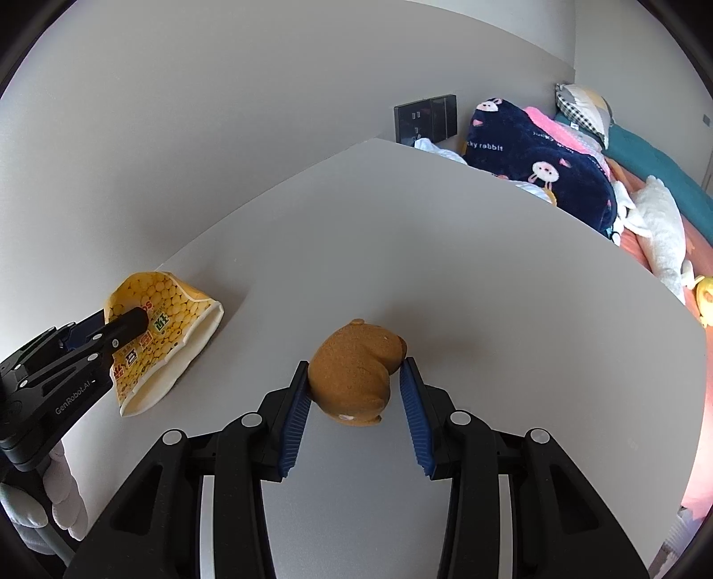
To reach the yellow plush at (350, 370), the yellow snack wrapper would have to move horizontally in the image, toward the right.
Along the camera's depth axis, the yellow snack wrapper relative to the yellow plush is farther.
